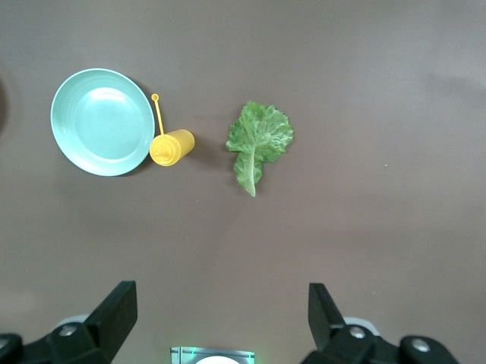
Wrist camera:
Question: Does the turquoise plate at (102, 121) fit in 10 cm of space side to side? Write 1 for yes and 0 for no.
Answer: 0

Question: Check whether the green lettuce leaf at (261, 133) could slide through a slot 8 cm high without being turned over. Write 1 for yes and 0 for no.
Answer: 1

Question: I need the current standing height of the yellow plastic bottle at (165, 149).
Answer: 15.8 cm

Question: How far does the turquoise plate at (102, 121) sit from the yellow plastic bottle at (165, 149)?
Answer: 22.4 cm

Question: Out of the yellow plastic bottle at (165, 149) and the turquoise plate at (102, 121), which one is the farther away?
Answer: The turquoise plate

